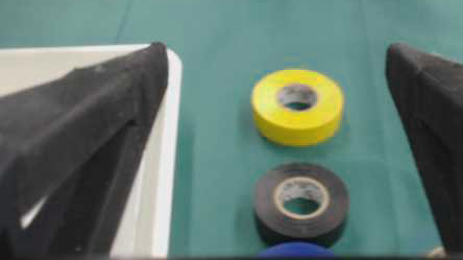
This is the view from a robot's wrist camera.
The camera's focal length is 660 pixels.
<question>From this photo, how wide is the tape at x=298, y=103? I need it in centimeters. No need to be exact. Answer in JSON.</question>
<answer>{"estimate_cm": 7}</answer>
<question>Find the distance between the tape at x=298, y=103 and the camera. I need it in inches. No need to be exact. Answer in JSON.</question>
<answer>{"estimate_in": 22}</answer>
